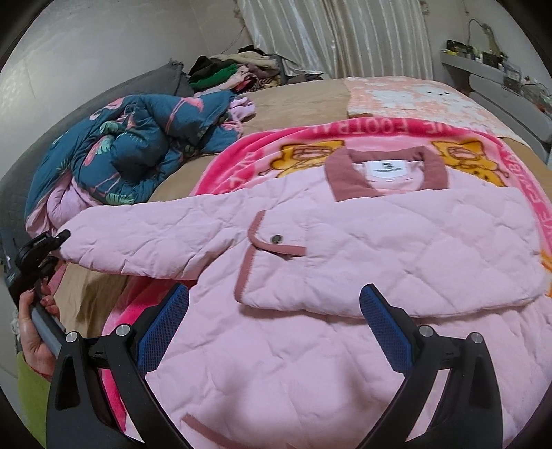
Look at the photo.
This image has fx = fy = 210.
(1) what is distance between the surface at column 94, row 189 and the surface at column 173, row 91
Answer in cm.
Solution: 144.6 centimetres.
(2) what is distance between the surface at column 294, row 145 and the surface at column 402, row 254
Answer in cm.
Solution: 42.3 centimetres.
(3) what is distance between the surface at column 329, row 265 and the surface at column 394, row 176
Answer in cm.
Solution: 23.1 centimetres.
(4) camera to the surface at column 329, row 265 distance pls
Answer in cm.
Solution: 22.0 centimetres.
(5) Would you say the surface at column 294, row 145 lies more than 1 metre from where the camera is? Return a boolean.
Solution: False
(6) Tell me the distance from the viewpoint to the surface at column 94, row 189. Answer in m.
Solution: 0.510 metres.
